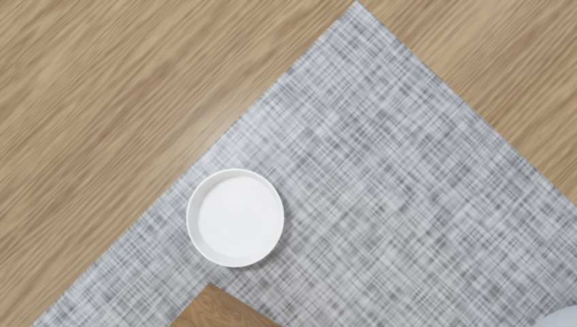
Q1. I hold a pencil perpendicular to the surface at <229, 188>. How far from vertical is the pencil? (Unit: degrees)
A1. 0

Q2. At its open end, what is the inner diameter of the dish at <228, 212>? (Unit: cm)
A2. 7

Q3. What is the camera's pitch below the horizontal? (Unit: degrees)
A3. 86

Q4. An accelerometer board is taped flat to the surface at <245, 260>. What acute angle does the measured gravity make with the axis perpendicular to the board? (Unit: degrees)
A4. 78

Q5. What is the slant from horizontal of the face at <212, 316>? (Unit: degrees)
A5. 90

